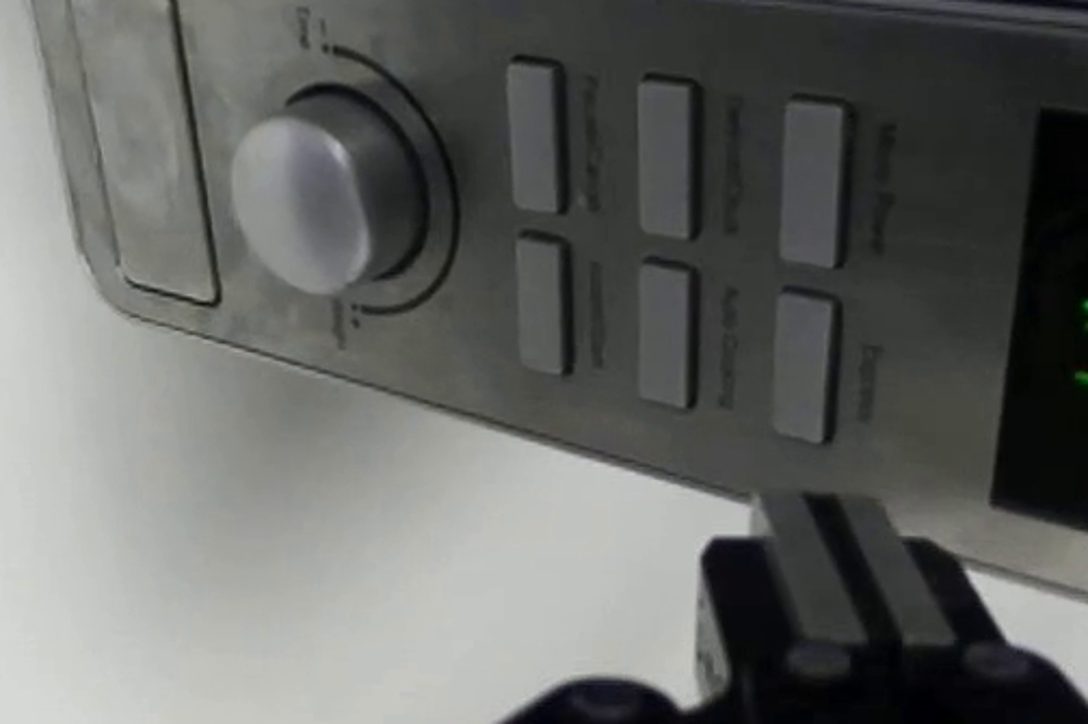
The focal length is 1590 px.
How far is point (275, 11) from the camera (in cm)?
24.4
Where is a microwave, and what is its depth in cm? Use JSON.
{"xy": [877, 65], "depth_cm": 18.6}
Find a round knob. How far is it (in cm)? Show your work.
Pixel: (329, 202)
Edge pixels: (290, 100), (363, 282)
Apparent span = sqrt((363 - 290)^2 + (282 - 100)^2) = 196 px
True span: about 2.9 cm
Depth = focal length * true span / apparent span = 1590 * 2.9 / 196 = 23.5 cm
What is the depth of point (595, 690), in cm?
12.3
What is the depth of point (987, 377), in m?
0.193
